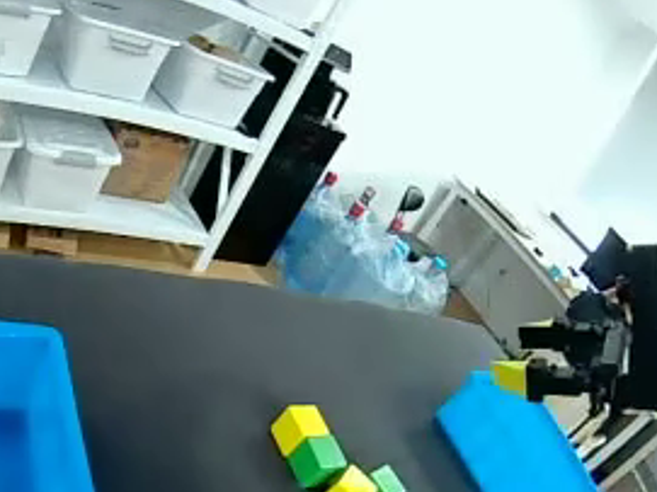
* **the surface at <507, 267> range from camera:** 304.1 centimeters.
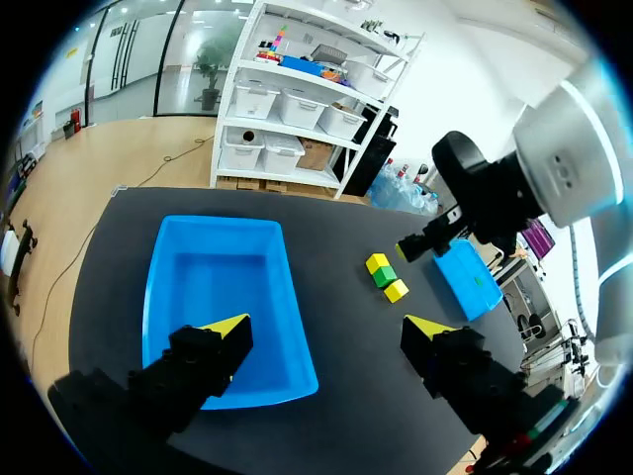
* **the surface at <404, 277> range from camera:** 43.9 centimeters.
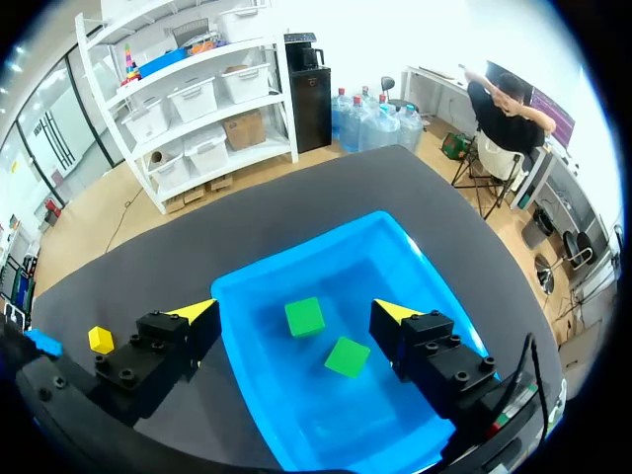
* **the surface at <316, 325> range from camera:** 16.4 centimeters.
